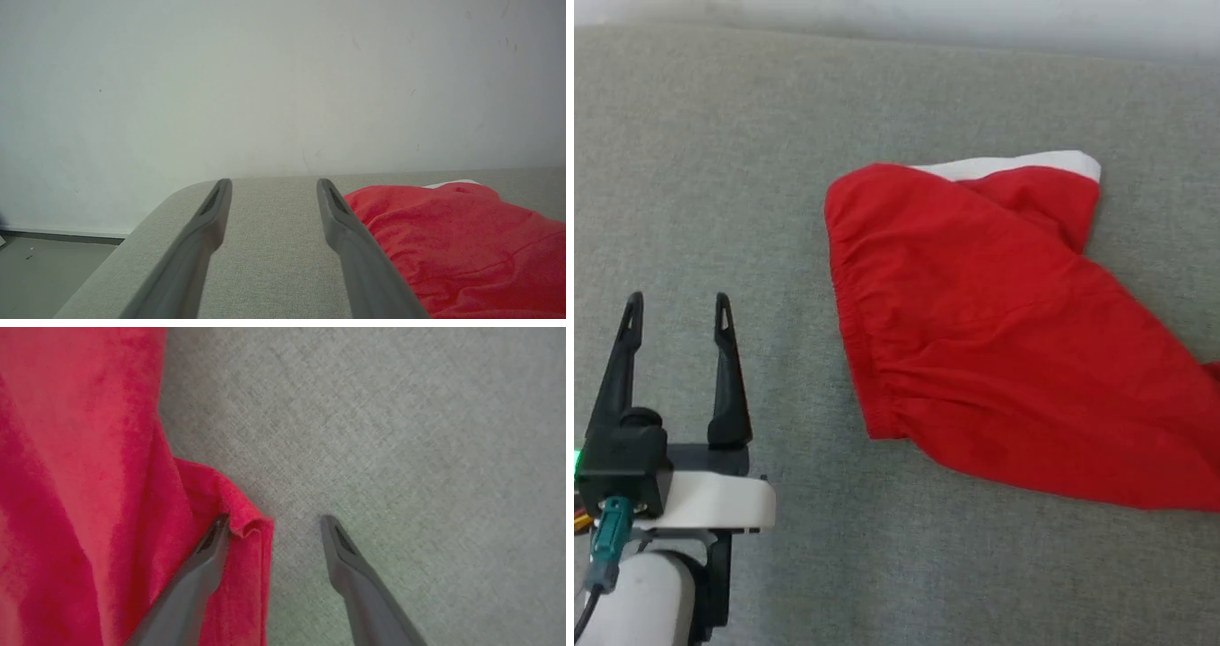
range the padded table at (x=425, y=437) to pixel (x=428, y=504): 1.2 inches
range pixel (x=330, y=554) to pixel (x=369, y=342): 3.5 inches
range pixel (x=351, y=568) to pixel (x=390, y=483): 1.9 inches
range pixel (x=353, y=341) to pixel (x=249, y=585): 4.4 inches
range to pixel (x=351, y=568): 2.9 inches
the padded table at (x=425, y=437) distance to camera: 4.2 inches
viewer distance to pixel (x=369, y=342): 4.0 inches
